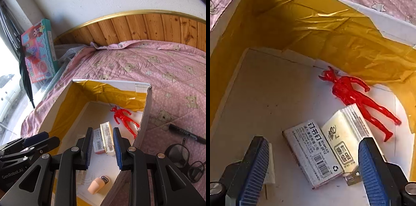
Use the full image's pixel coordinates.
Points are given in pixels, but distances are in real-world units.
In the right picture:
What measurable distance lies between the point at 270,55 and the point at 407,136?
0.206 m

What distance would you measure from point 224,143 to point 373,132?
0.580 feet

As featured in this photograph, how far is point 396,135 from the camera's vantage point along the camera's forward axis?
297 mm

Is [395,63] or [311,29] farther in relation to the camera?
[395,63]

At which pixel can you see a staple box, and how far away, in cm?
[313, 153], 24.8 cm

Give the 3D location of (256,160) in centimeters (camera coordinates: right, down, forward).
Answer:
(-2.5, 2.5, 10.1)

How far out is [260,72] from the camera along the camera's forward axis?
288mm

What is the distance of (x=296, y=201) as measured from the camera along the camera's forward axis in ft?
0.774

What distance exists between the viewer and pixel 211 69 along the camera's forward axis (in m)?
0.187

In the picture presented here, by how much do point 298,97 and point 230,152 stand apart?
0.103m

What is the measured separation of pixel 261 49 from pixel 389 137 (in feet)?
0.650

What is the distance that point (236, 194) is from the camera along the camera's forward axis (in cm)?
7.8

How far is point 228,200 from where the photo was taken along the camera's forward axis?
0.076m

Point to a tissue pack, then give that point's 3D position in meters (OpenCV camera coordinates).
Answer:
[347, 134], at (0.033, 0.031, 0.227)

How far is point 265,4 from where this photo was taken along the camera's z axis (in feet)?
0.753

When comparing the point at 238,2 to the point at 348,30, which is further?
the point at 348,30

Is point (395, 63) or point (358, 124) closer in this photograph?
point (358, 124)

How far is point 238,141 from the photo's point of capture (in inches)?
9.74

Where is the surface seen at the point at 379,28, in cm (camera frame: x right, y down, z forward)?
(7.0, -7.7, 23.4)
